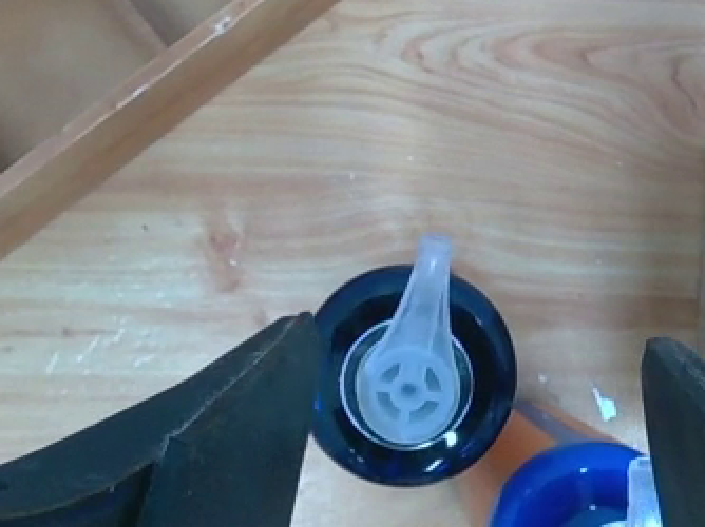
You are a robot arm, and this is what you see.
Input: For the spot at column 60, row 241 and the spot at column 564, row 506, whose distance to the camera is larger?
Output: the spot at column 60, row 241
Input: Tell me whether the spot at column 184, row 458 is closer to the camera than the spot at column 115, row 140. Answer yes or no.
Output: yes
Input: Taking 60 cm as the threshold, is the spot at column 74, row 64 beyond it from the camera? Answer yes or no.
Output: no
